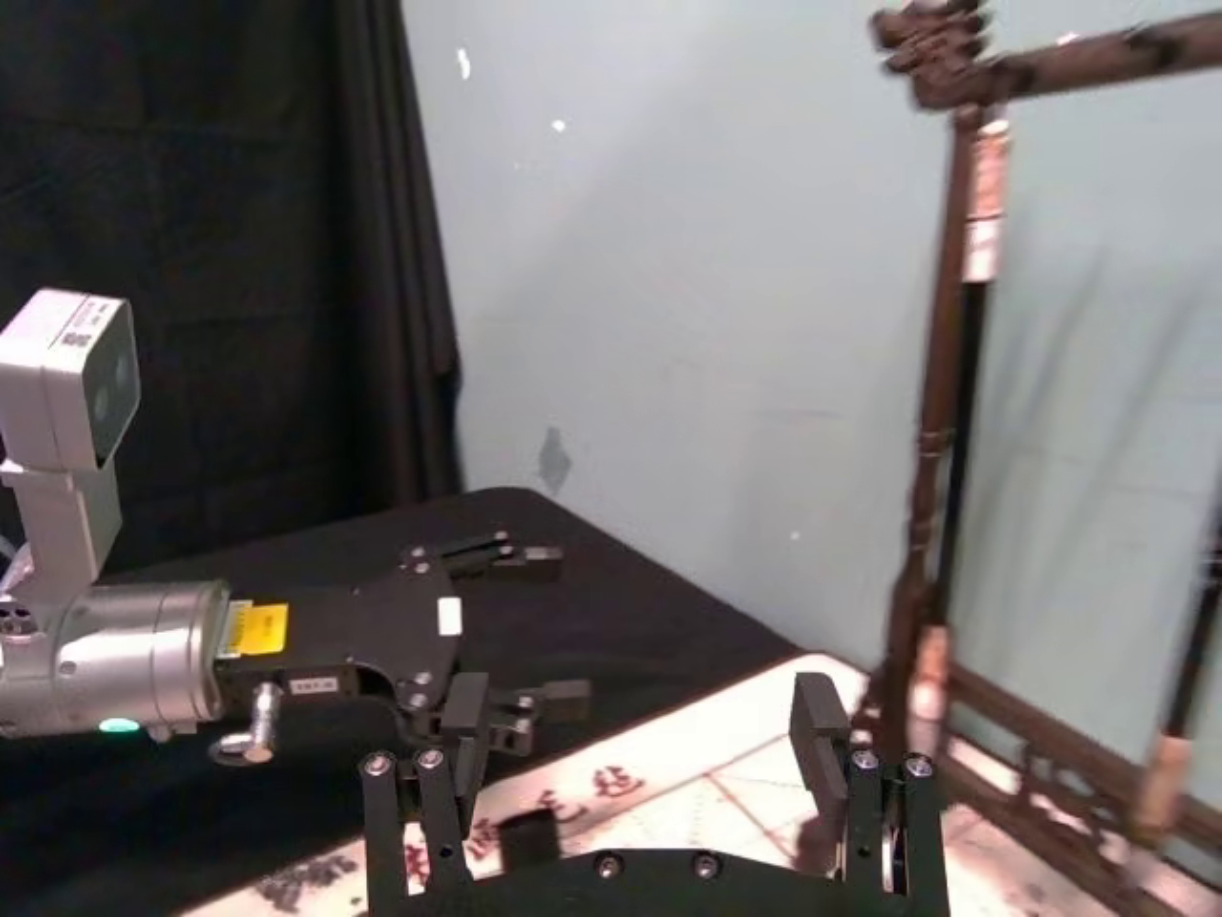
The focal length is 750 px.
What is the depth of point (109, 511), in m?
0.262
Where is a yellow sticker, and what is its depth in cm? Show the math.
Pixel: (260, 625)
Edges: (231, 630), (285, 630)
Span in the image = 285 − 231 = 54 px
Actual span ≈ 2.2 cm
Depth = focal length × actual span ÷ span in the image = 750 × 2.2 ÷ 54 = 30.6 cm
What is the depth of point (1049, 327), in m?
0.344
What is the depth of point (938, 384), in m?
0.269
